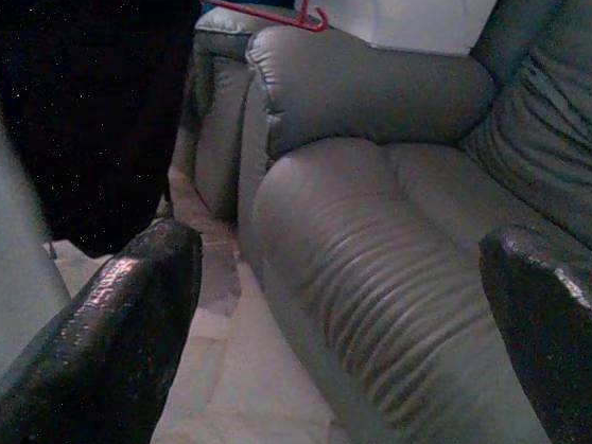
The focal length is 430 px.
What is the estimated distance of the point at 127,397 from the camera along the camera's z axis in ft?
0.222

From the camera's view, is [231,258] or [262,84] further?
[231,258]

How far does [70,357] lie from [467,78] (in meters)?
0.969

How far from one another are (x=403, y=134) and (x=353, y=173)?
22.5 centimetres

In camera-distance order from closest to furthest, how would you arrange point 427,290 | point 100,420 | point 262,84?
1. point 100,420
2. point 427,290
3. point 262,84

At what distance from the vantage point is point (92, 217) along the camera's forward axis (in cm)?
49.1

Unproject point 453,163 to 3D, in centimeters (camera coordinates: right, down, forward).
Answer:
(31.4, -11.6, 84.8)

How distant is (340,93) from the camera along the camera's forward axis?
2.351ft

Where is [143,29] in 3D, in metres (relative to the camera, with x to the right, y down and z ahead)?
(-0.134, -0.170, 0.381)

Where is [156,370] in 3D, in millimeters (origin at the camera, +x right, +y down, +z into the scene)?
(-24, 26, 76)

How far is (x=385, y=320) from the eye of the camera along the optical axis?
20.40 inches

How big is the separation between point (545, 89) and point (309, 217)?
0.550 m

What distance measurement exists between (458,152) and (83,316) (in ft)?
3.064

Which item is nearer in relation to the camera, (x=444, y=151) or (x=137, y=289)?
(x=137, y=289)

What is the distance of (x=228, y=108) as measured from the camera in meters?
0.845

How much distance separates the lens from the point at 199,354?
2.803 feet

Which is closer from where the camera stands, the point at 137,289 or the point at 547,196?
the point at 137,289

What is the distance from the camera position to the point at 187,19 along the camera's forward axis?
385mm

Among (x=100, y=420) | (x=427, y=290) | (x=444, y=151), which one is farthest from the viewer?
(x=444, y=151)

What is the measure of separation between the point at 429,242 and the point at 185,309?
0.542 meters

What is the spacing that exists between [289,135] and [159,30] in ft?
1.083

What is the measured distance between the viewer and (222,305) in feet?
3.092

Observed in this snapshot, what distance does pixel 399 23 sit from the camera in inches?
31.10
